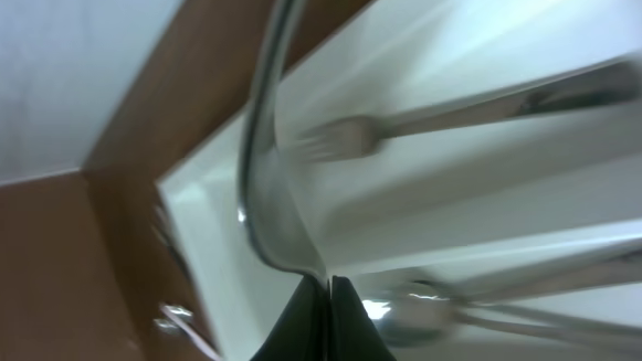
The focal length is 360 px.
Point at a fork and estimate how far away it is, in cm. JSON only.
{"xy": [599, 85], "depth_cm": 14.2}
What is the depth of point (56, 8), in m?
0.305
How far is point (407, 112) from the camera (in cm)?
20.5
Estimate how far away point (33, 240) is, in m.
0.736
